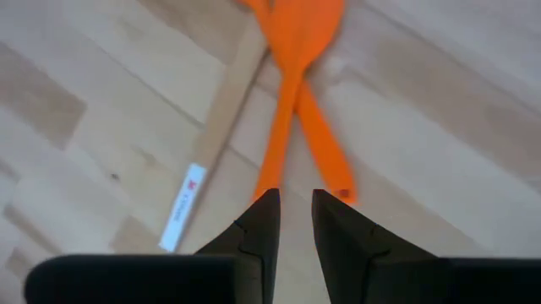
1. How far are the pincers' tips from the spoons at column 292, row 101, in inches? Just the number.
3
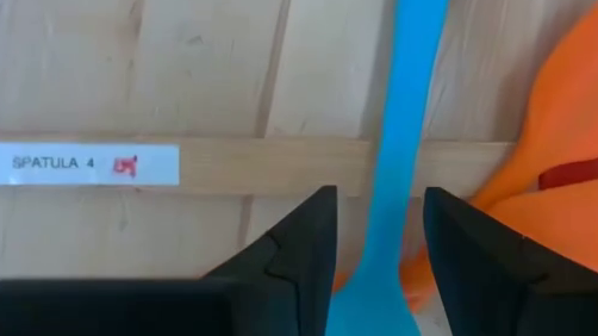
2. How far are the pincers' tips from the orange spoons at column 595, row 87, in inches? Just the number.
3
